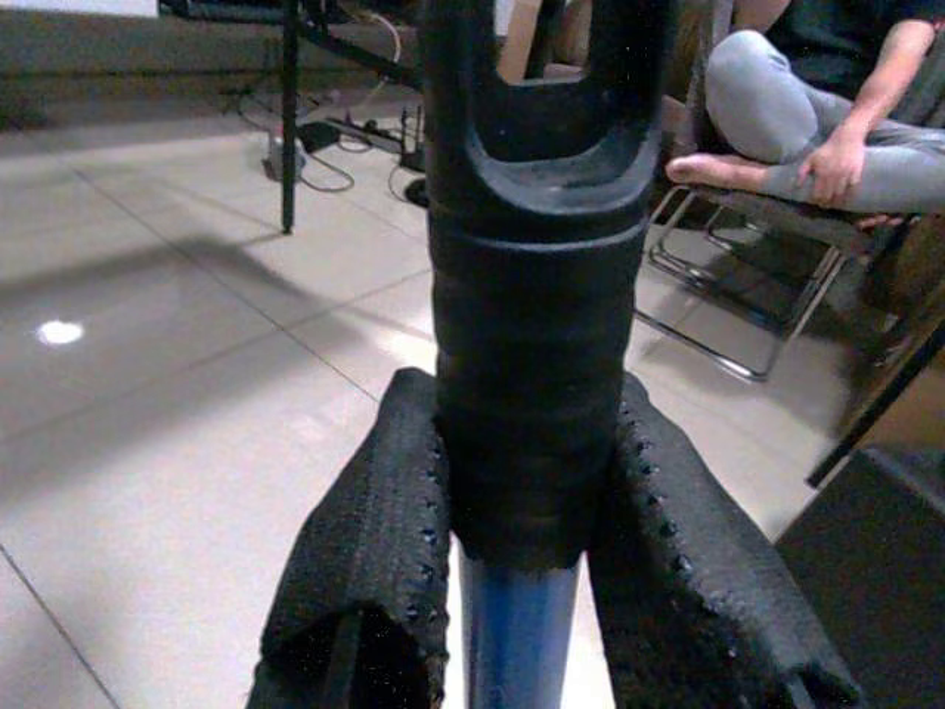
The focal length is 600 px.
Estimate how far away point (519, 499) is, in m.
0.075
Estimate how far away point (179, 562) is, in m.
0.739
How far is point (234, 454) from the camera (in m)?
0.878
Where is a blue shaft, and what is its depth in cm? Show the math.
Pixel: (517, 650)
Endpoints: (464, 632), (570, 632)
Apparent span = 570 − 464 = 106 px
Real span ≈ 1.8 cm
Distance from the camera = focal length × real span ÷ apparent span = 600 × 1.8 ÷ 106 = 10.2 cm
